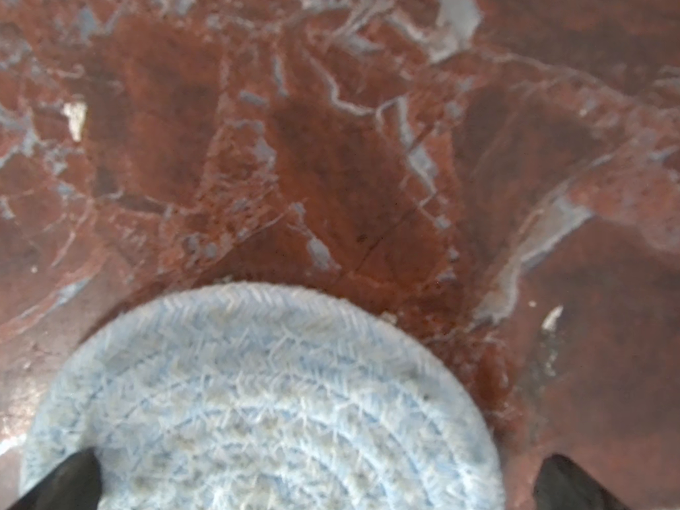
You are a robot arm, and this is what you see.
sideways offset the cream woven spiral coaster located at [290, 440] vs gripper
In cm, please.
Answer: 0.5 cm to the left
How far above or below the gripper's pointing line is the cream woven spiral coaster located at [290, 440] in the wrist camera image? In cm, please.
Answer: 0.7 cm up
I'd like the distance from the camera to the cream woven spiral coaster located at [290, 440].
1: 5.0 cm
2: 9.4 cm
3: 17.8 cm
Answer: 2: 9.4 cm
